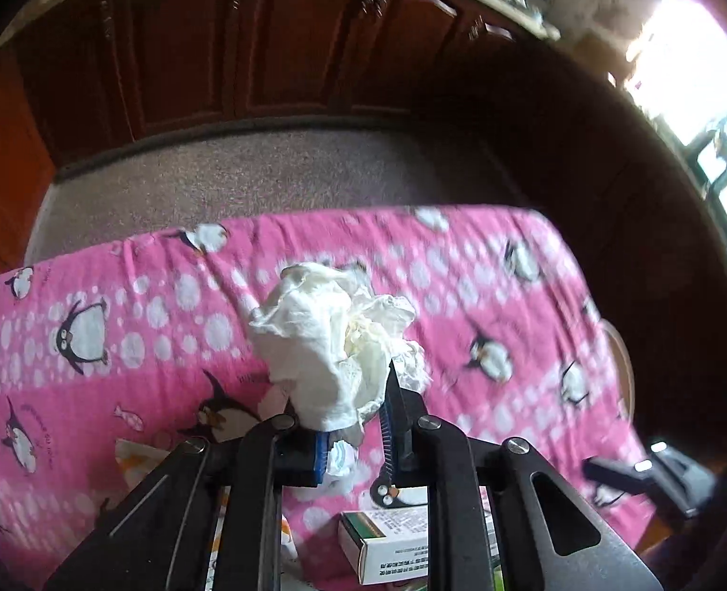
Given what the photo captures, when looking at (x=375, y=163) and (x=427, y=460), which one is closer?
(x=427, y=460)

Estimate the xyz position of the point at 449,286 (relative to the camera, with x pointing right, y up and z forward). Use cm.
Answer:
(6.9, 0.7, 22.7)

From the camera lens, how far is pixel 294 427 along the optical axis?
0.257 feet

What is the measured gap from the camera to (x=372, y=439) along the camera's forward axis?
0.16 meters

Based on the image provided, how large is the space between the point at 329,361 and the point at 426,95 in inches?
52.07

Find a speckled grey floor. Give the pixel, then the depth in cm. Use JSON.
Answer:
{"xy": [272, 173], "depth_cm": 90.9}

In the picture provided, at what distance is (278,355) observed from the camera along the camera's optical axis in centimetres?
8.1

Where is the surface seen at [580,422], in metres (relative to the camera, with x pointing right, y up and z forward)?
(0.217, -0.124, 0.210)

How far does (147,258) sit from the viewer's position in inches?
6.44

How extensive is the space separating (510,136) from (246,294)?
1486mm

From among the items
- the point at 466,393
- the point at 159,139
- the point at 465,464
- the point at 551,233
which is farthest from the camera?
the point at 159,139

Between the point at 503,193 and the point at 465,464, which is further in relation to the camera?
the point at 503,193

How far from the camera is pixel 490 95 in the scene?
1.07 metres

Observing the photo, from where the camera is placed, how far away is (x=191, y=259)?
6.85 inches

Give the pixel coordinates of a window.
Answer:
(685, 60)

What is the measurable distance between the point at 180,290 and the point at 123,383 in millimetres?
74

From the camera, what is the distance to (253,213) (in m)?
0.83

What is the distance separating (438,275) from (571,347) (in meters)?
0.17

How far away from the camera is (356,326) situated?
10.3cm
